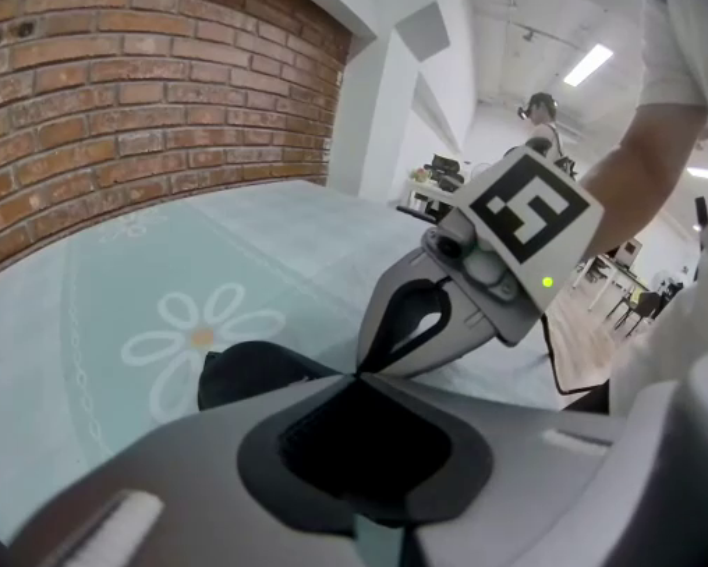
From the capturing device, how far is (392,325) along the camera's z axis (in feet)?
0.570

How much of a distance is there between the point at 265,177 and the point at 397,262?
69.2cm

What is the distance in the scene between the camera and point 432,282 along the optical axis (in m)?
0.155

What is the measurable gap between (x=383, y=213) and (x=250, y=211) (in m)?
0.352

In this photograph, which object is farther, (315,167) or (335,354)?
(315,167)

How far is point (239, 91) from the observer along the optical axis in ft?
1.353

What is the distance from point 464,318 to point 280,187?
0.654 m

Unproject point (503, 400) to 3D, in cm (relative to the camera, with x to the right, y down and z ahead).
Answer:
(15.6, 12.3, 17.9)

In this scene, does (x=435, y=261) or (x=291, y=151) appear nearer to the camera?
(x=435, y=261)

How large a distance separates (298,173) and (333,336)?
31.05 inches

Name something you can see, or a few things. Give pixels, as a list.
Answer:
- brick wall (112, 101)

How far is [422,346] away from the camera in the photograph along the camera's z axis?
142 millimetres

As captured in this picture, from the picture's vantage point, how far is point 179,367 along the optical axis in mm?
139

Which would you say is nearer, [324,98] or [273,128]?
[273,128]

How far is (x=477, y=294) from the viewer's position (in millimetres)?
132

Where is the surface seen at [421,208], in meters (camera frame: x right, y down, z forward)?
(0.741, -0.818, 2.164)

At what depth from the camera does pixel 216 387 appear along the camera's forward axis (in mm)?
102

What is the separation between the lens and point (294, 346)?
7.42 inches
